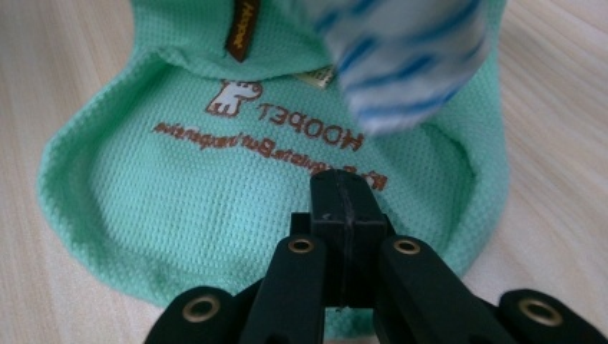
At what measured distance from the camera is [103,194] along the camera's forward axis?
0.407 feet

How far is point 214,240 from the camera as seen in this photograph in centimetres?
11.2

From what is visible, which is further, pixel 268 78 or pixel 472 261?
pixel 268 78

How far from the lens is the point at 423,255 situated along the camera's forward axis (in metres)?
0.066

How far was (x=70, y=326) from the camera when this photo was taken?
0.106m

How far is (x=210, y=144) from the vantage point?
0.129m

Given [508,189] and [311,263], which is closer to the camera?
[311,263]

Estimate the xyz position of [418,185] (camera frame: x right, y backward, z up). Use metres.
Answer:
(0.043, -0.116, -0.005)

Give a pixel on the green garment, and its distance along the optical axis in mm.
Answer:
[215,187], 119 mm

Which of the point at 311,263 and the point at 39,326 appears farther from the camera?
the point at 39,326

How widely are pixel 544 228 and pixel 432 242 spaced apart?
0.040 m

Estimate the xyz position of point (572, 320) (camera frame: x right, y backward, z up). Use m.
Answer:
(0.045, -0.052, -0.025)

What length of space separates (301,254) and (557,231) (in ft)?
0.312

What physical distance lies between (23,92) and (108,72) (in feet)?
0.141

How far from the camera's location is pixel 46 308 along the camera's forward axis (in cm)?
10.9

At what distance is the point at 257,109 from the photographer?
0.133 metres

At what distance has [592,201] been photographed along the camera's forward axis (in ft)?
0.357

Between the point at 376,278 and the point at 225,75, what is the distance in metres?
0.108
